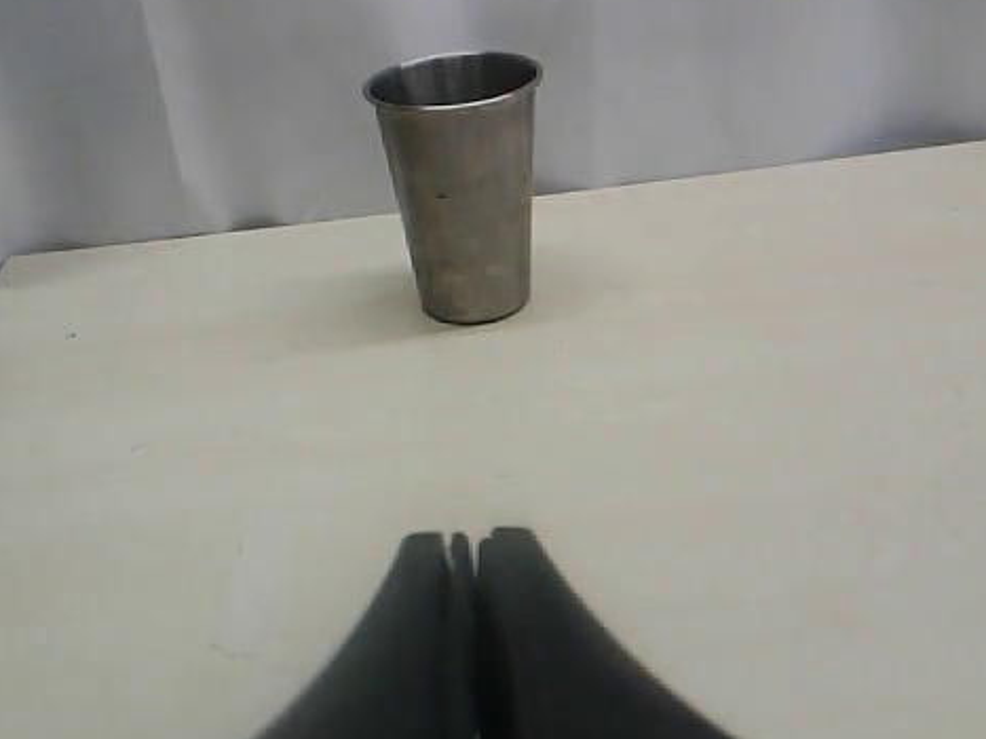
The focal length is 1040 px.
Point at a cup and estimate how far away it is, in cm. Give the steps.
Pixel: (459, 180)
Opposite edges: (451, 53), (451, 324)
Size in pixels = 324 - 53 = 271 px
True size: about 13.7 cm
Distance = focal length * true size / size in pixels = 1040 * 13.7 / 271 = 52.6 cm
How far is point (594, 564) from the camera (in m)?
0.38
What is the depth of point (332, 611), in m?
0.37
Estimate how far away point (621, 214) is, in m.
0.64
